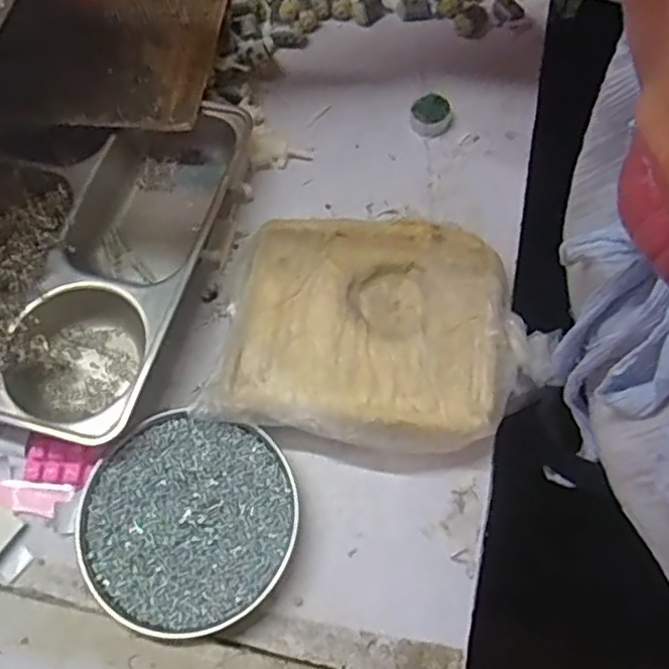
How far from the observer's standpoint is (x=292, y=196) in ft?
1.78

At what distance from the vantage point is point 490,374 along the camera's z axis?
433mm

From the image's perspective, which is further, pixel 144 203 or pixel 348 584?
pixel 144 203

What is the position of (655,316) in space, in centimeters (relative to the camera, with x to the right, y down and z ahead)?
(14.5, -0.8, 30.1)

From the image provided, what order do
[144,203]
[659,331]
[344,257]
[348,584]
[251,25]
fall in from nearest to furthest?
[659,331]
[348,584]
[344,257]
[144,203]
[251,25]

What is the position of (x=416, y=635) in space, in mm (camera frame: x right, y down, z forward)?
(49, 181, 403)

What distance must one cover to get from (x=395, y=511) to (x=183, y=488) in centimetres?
13.8

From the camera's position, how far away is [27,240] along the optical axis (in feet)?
1.58

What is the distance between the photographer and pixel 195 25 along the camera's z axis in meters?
0.57

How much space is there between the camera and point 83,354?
485 millimetres

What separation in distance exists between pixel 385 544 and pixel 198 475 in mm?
128

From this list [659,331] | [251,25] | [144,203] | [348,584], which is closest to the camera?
[659,331]

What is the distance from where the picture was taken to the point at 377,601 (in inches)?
16.24

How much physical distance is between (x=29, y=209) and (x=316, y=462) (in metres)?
0.29

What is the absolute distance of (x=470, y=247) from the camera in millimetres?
472

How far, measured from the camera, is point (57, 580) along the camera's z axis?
16.75 inches

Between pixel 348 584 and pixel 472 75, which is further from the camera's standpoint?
pixel 472 75

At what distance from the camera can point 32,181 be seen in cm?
53.5

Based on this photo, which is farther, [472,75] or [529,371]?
[472,75]

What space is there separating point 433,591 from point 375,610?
0.124 ft

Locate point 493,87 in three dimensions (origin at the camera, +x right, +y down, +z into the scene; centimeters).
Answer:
(13.5, -21.1, 57.1)

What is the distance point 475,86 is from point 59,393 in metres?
0.42

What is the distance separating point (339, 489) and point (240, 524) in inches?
2.69
